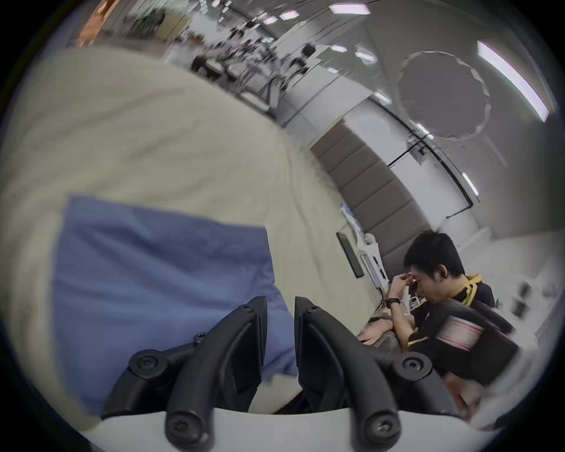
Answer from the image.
Please identify which of the point at column 167, row 249 and the point at column 317, row 182 is nearest the camera.
the point at column 167, row 249
In the actual world, the point at column 220, row 225 is how far from the point at column 308, row 228 in cm? No need to be exact.
about 26 centimetres
How far off is the point at column 308, row 228 from whoever took this picture in cm? No need to be exact.
about 42 centimetres
Of the point at column 331, row 147 and the point at column 220, row 225, which is a longer way from the camera?
the point at column 331, row 147
Please report the distance between the lens and the point at column 228, row 124. In cm, please. No need to be exact.
about 44 centimetres
What distance separates the point at column 193, row 270 from the camera in cm? No need to be exact.
about 16 centimetres
